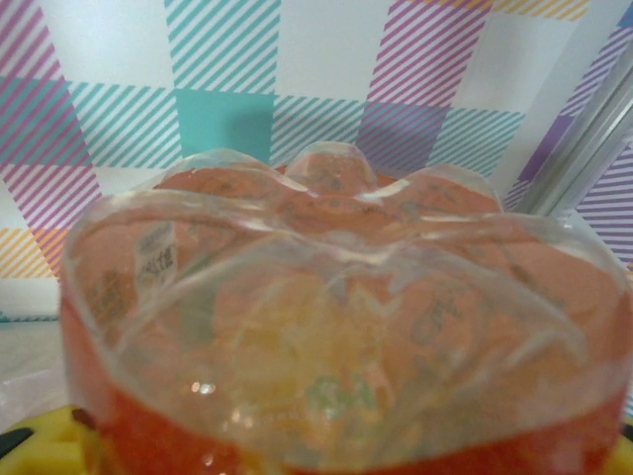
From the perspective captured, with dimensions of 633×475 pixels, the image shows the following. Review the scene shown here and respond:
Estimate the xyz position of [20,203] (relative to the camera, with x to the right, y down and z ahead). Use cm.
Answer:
(-30.6, -3.7, 40.4)

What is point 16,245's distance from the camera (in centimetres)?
44.5

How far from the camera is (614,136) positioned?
0.398m

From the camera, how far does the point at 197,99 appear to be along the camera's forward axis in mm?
348

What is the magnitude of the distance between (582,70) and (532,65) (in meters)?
0.056

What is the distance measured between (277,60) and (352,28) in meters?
0.068

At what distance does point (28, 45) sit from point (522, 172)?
1.666 ft

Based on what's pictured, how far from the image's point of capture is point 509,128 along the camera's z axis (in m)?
0.415

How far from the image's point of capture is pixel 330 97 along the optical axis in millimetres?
363

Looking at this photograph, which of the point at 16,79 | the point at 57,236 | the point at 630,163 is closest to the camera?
the point at 16,79

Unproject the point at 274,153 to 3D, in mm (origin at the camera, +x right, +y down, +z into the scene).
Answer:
(-38, -87, 400)

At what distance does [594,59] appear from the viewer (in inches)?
14.56

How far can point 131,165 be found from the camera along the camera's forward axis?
1.273 ft

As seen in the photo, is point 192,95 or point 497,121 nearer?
point 192,95

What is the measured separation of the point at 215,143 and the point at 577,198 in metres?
0.414

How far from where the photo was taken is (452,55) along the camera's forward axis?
0.348 m

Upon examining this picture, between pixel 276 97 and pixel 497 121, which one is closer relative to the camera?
pixel 276 97
